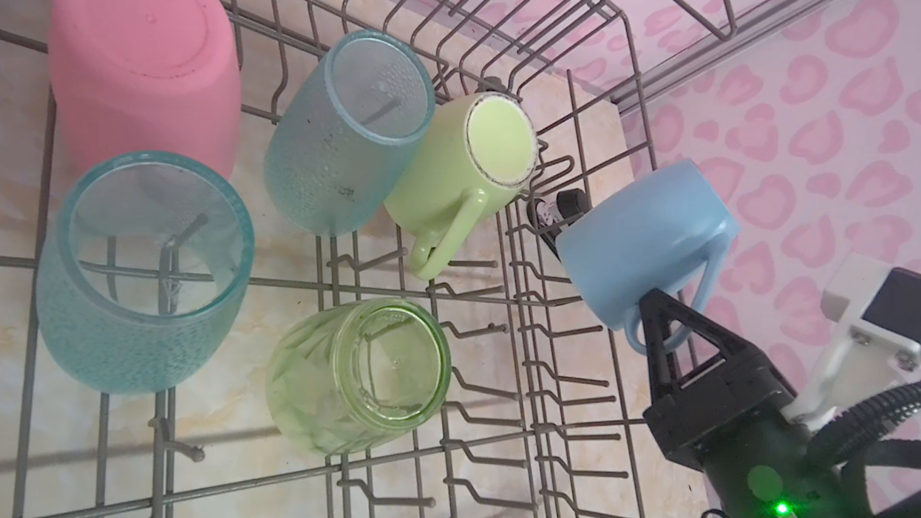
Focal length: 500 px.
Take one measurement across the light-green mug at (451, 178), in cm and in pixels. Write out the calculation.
Physical size ≈ 11.2 cm
Opposite edges: (401, 227), (522, 109)
Size in pixels = √((522 - 401)² + (227 - 109)²) = 169 px
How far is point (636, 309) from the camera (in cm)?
34.6
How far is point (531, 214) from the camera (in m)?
0.566
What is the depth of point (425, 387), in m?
0.252
